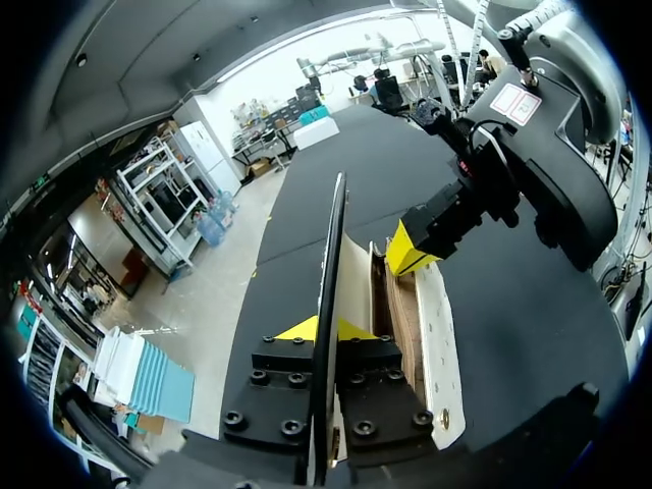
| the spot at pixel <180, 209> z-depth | 3.09 meters. |
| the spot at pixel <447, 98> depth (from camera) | 1.48 meters. |
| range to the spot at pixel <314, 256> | 0.50 meters. |
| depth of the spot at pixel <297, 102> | 4.28 meters. |
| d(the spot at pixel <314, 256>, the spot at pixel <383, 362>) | 0.43 meters. |
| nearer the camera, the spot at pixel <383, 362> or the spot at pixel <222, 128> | The spot at pixel <383, 362>. |
